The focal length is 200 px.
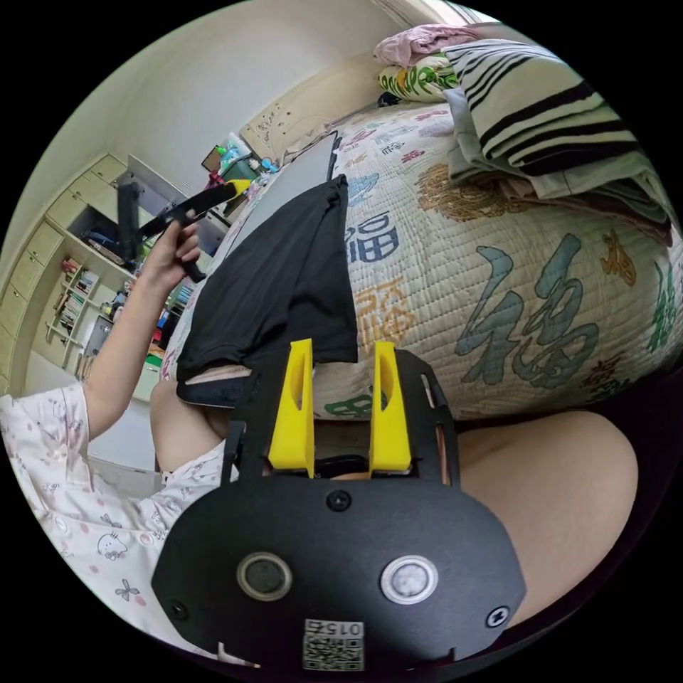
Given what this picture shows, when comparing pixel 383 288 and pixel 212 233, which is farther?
pixel 212 233

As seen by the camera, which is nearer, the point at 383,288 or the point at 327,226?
the point at 383,288

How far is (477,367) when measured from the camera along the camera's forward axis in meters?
0.22

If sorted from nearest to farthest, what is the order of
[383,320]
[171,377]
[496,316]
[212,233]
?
1. [496,316]
2. [383,320]
3. [171,377]
4. [212,233]

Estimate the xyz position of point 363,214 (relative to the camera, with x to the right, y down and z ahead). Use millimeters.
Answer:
(42, -260, 343)

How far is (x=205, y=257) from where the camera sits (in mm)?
3125

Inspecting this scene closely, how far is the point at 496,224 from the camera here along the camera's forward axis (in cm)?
18.4

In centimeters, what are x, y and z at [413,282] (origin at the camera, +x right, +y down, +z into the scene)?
(9.2, -8.4, 24.0)

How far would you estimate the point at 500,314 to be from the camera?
7.18 inches

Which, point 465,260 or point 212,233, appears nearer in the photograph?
point 465,260

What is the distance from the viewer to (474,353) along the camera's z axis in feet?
0.70

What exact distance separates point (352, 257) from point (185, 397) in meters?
0.66

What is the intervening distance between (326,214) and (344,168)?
1.079 feet

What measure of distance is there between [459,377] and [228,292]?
53.0cm

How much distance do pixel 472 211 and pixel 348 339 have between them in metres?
0.26

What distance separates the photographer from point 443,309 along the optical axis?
0.22m

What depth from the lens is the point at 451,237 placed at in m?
0.22

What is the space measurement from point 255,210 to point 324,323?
3.837 ft

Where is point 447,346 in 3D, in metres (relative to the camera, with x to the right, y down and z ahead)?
(0.130, -0.002, 0.226)

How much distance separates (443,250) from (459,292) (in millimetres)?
62

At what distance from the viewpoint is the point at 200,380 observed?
49.7 cm

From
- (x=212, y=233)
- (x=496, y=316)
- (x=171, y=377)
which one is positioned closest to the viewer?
(x=496, y=316)

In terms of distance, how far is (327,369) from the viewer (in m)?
0.30
